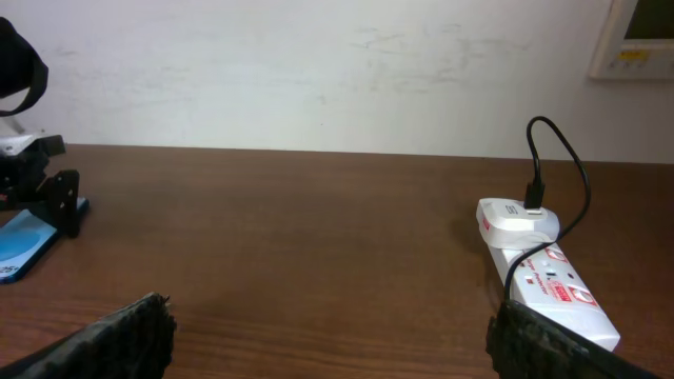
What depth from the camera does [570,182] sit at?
51.1 centimetres

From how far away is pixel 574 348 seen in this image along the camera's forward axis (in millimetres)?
65

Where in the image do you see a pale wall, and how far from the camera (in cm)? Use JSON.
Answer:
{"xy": [315, 63], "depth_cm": 55.7}

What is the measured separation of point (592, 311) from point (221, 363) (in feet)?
0.989

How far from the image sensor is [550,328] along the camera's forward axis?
0.238 feet

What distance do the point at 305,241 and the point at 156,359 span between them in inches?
12.29

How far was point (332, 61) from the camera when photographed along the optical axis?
0.552 m

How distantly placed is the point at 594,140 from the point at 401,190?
0.347 m

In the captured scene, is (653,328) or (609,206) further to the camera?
(609,206)

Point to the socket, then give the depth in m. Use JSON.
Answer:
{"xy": [548, 279], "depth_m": 0.305}

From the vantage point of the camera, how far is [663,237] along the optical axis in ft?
1.305

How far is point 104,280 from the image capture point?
1.135 feet

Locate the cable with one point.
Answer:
(575,158)

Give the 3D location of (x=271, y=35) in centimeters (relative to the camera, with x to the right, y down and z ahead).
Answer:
(-10.0, -24.5, 54.5)

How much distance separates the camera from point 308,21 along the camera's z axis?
52.8cm

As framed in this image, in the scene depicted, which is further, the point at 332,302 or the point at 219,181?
the point at 219,181

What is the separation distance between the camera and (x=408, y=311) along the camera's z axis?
309mm

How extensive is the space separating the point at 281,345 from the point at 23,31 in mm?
708

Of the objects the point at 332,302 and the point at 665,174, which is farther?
the point at 665,174

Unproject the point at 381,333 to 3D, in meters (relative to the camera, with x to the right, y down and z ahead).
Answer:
(0.041, 0.123, 0.289)
